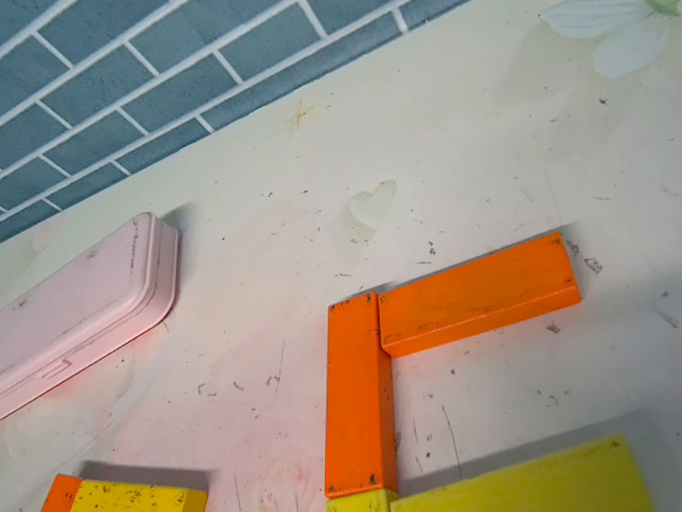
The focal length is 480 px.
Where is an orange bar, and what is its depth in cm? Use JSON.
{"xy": [512, 285], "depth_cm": 20.8}
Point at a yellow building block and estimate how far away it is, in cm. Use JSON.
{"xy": [563, 503], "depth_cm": 16.0}
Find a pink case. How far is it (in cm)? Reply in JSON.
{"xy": [107, 297], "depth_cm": 33.3}
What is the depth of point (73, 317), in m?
0.341
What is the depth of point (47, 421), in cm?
35.4
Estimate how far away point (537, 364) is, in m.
0.200
